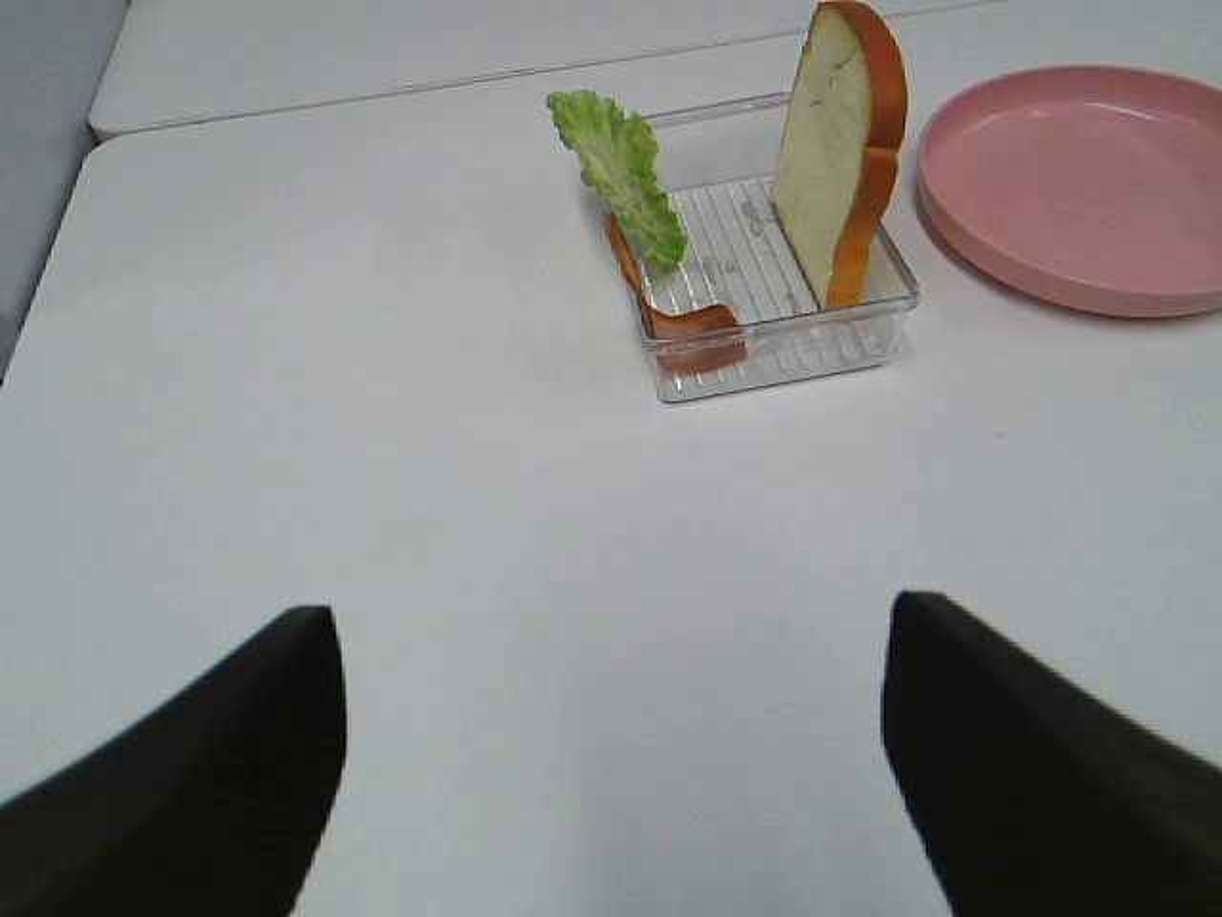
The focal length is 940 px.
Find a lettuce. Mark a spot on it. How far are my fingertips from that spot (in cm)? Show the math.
Where the fingertips would meet: pixel (607, 664), depth ≈ 12.1 cm
Lettuce: pixel (621, 172), depth ≈ 53.5 cm
Ahead = object depth − fingertip depth = 53.5 − 12.1 = 41.4 cm
Right of the fingertips ≈ 0.8 cm
Down from the fingertips ≈ -17.0 cm
Total distance = √(ahead² + right² + down²) = √(41.4² + 0.8² + (-17.0)²) = 44.8 cm
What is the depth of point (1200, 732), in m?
0.350
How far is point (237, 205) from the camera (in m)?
0.609
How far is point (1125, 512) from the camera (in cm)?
41.5
